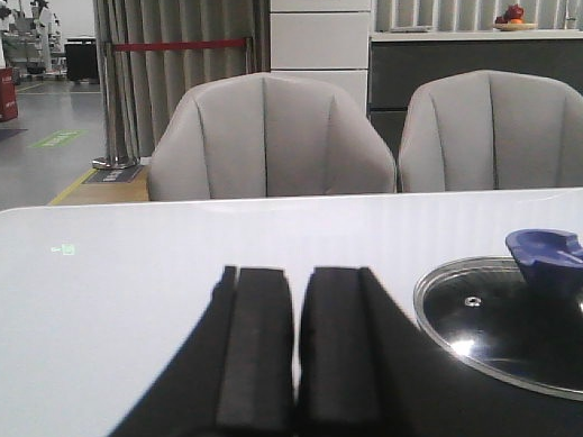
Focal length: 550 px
A string stretched from pixel [289, 369] to pixel [393, 266] would measure 574 mm.
From pixel [582, 174] to pixel [424, 254] it is 659 mm.
For pixel [289, 369] versus pixel [249, 244], the deeper object is pixel [249, 244].
The vector from pixel [249, 244] to pixel [417, 348] has a length of 634 mm.
Seen from the camera, pixel [582, 174] lies at a depth of 1149 mm.
Between pixel [424, 254] and pixel [417, 348], the one lying at greater depth is pixel [424, 254].
